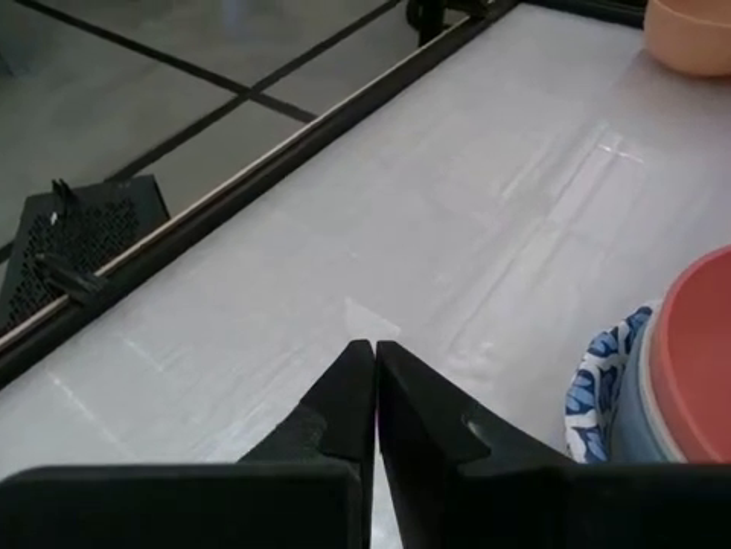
what is the distance from camera to pixel (486, 305) minus the distance to pixel (666, 439)
Report lengths in metres. ~0.18m.
Give the depth of pixel (346, 325) relative to the camera. Report lengths in metres. ~0.37m.
How far is pixel (285, 113) from me, looking through this camera? Report lengths in metres. ~1.77m.
How much farther off is pixel (437, 96) than pixel (536, 449)? Report lengths in metres. ~0.50m.
